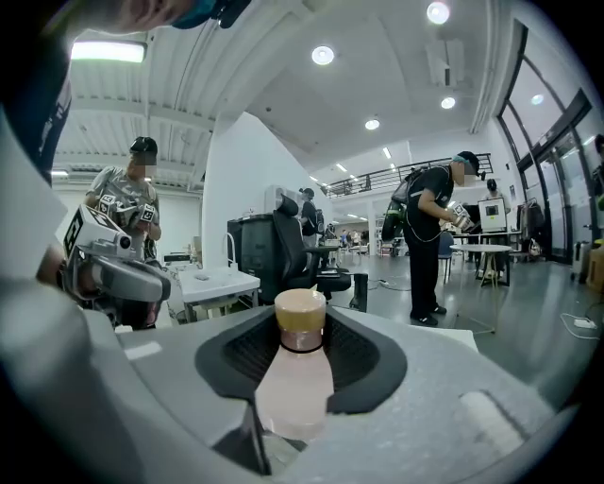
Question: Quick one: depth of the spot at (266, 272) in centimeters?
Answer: 133

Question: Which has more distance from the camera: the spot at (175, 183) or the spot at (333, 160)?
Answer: spot at (333, 160)

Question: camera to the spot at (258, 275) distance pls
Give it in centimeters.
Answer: 138

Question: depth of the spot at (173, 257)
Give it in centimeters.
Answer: 173

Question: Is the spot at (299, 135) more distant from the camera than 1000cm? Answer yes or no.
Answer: No.

